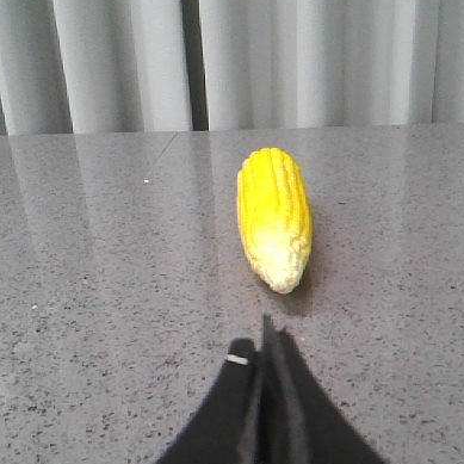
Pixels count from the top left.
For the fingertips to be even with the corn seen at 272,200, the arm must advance 10 inches.
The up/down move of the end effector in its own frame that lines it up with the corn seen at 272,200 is 2 inches down.
